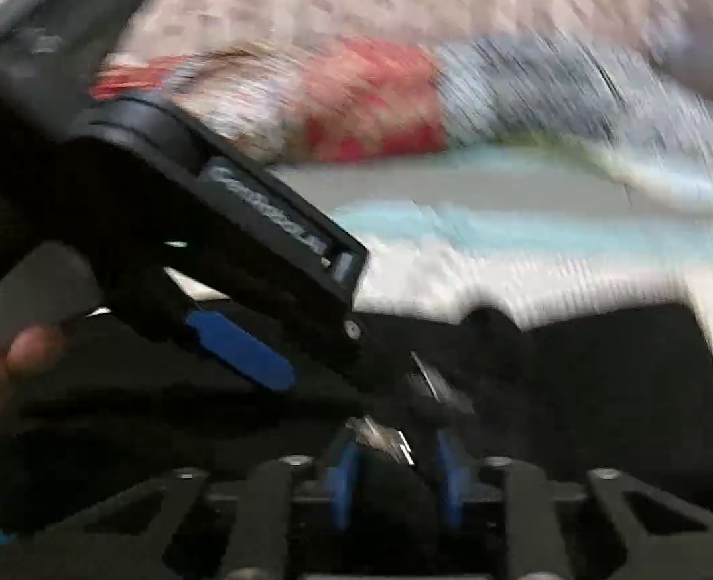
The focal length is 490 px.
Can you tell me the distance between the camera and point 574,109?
0.710 meters

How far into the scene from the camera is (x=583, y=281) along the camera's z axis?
0.368m

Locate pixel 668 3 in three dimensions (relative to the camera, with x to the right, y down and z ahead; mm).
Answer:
(873, -856, 1048)

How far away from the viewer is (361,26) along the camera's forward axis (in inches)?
51.19

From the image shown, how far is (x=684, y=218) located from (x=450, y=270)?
0.307 metres

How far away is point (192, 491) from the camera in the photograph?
0.078 meters

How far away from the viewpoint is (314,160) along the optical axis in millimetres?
826

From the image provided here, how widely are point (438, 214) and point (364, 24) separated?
102.9cm

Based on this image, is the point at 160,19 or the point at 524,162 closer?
the point at 524,162

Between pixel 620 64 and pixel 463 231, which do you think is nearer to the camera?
pixel 463 231

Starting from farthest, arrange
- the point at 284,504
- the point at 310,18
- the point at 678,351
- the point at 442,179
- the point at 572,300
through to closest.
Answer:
the point at 310,18 > the point at 442,179 > the point at 572,300 > the point at 678,351 > the point at 284,504

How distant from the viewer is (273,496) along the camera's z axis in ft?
0.254

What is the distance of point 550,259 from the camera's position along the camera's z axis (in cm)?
41.6

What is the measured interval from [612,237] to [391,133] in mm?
429

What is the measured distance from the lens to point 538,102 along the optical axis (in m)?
0.726

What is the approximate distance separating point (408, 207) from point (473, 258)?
0.490 feet

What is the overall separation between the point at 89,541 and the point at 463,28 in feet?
4.789

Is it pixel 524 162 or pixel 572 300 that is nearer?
pixel 572 300

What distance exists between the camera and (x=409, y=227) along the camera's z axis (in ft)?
1.665

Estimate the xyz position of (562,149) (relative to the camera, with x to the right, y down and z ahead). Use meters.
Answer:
(0.321, -0.226, 0.715)

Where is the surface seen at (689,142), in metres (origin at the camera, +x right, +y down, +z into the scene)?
(0.503, -0.238, 0.612)

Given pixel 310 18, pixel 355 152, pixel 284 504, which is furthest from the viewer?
pixel 310 18

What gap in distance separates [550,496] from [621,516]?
0.014 m
